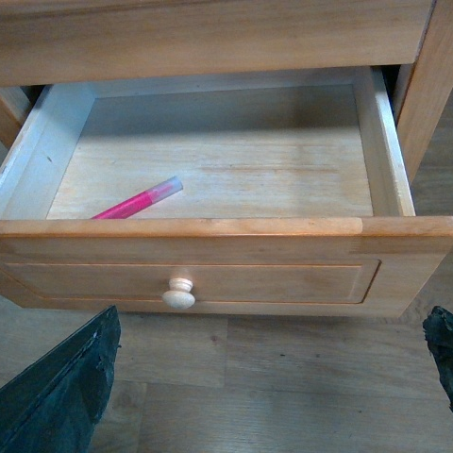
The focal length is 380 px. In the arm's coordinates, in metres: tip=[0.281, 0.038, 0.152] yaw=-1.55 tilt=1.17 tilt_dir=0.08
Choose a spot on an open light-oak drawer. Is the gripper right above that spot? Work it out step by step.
Open light-oak drawer: pixel (217, 227)
Where the gripper would land: below the picture
Error right in the picture ≈ -0.032 m
Error up in the picture ≈ 0.100 m
Picture right, in the arm's axes = (cos(yaw), sin(yaw)) = (cos(-1.55), sin(-1.55)) = (0.021, -1.000)
Picture up, in the arm's axes = (-sin(yaw), cos(yaw)) = (1.000, 0.021)
Move = error right * picture right + error up * picture up = -0.032 * (0.021, -1.000) + 0.100 * (1.000, 0.021) = (0.099, 0.034) m
Goal = tip + move = (0.281, 0.038) + (0.099, 0.034) = (0.380, 0.072) m
Distance to move = sqrt(0.099^2 + 0.034^2) = 0.105 m
Lined up (within 0.02 m)? 0.105 >= 0.02, so no
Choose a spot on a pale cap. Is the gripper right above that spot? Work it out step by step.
Pale cap: pixel (167, 189)
Where the gripper would land: below the picture
Error right in the picture ≈ -0.108 m
Error up in the picture ≈ 0.230 m
Picture right, in the arm's axes = (cos(yaw), sin(yaw)) = (cos(-1.55), sin(-1.55)) = (0.021, -1.000)
Picture up, in the arm's axes = (-sin(yaw), cos(yaw)) = (1.000, 0.021)
Move = error right * picture right + error up * picture up = -0.108 * (0.021, -1.000) + 0.230 * (1.000, 0.021) = (0.228, 0.113) m
Goal = tip + move = (0.281, 0.038) + (0.228, 0.113) = (0.509, 0.151) m
Distance to move = sqrt(0.228^2 + 0.113^2) = 0.254 m
Lined up (within 0.02 m)? 0.254 >= 0.02, so no
